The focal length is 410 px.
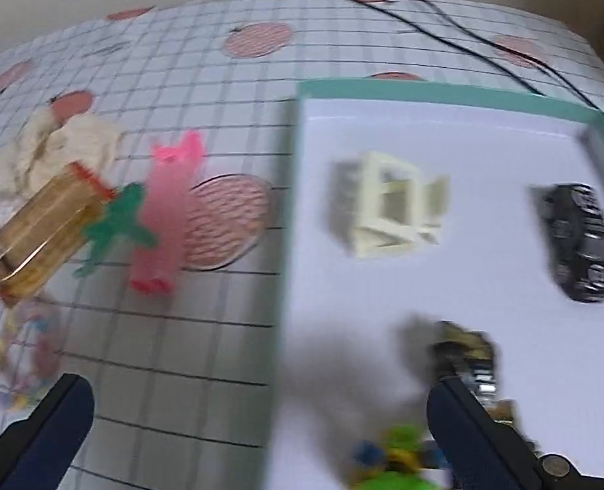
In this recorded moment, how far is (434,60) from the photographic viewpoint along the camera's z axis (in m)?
0.319

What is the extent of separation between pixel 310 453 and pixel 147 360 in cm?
9.2

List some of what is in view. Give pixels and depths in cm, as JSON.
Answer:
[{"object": "black toy car", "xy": [579, 239], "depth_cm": 18.5}, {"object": "multicoloured toy", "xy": [393, 475], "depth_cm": 11.9}, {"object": "black hair clip", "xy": [466, 356], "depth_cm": 15.0}]

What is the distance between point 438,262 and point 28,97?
0.419m

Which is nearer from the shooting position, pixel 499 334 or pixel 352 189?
pixel 499 334

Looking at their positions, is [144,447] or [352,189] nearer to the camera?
[144,447]

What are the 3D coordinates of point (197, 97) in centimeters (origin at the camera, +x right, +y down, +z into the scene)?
(-8.1, -11.8, 30.4)

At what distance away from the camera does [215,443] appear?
0.541 feet

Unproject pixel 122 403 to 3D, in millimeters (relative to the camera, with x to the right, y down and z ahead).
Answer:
(-86, 78, 175)

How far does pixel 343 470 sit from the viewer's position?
155 millimetres

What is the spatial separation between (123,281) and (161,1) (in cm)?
42.5

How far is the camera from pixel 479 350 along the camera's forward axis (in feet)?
0.488

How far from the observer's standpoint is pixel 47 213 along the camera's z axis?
0.209 metres

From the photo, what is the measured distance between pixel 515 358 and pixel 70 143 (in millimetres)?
301

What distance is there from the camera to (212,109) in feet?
0.962

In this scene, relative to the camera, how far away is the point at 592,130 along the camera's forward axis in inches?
9.76

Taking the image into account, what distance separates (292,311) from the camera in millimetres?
197

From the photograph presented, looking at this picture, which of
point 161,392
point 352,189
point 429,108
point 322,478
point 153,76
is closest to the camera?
point 322,478
